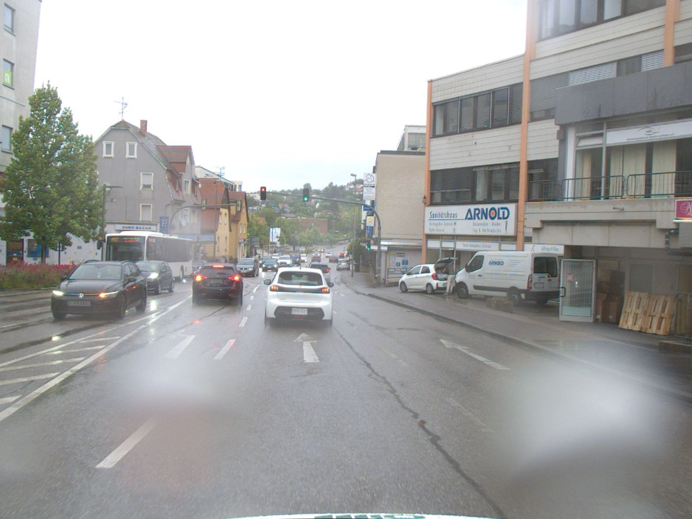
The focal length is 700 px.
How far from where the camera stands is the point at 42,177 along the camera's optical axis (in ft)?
146

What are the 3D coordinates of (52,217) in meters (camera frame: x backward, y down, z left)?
(-44.13, -2.55, 18.69)

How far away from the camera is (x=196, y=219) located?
76401 mm

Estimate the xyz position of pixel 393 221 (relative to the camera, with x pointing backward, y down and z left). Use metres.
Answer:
(-60.96, -3.13, -4.16)

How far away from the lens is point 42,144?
44161mm

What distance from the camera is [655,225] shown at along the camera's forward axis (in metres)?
20.5

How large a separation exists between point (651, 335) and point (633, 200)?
4254 mm

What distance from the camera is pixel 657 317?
2239cm

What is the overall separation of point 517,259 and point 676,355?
18210 mm

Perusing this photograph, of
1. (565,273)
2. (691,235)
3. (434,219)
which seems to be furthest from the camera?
(434,219)

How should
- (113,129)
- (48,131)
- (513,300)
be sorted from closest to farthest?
(513,300) → (48,131) → (113,129)

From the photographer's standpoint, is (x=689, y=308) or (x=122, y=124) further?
(x=122, y=124)

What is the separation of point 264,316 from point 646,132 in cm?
1414

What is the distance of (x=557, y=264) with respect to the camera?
30829mm

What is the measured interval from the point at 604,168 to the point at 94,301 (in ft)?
61.4

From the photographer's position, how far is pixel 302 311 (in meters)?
16.3

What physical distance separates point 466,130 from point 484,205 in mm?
7394

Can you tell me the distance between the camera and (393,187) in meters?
60.9

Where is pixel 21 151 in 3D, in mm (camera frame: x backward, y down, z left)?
(-44134, -6591, 20678)

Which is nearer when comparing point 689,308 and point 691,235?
point 691,235

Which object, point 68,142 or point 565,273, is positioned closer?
point 565,273

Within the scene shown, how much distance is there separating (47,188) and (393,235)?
92.8ft

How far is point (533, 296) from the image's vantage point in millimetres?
29786
